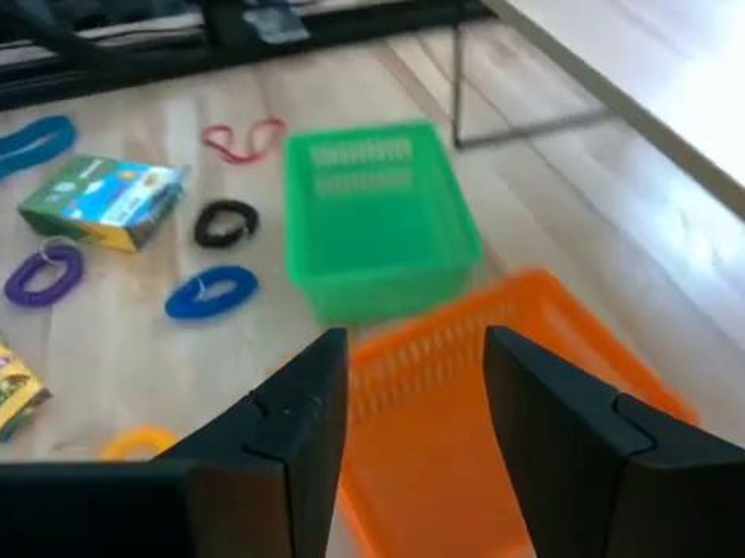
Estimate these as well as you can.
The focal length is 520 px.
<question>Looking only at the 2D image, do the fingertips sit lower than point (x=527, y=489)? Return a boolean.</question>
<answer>False.</answer>
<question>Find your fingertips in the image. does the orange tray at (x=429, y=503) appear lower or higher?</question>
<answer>Lower.</answer>
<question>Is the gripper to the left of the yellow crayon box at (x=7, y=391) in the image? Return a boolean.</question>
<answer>False</answer>
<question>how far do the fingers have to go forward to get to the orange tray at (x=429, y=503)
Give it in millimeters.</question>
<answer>About 104mm.</answer>
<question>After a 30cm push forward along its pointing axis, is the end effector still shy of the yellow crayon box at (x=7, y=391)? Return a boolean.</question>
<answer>False</answer>
